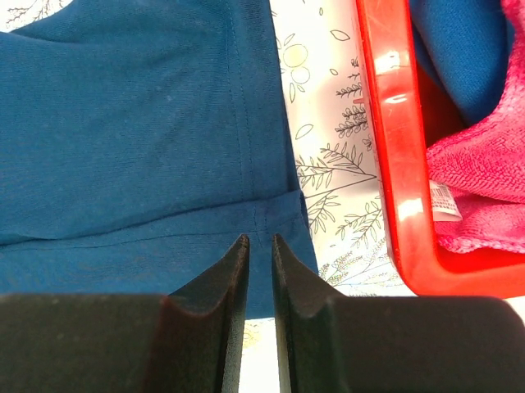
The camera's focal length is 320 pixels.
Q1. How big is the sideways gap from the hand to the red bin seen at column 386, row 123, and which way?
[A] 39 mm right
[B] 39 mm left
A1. A

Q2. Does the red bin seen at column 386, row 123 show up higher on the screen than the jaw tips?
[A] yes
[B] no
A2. A

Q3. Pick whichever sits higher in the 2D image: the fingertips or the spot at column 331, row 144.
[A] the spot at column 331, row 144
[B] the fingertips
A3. A

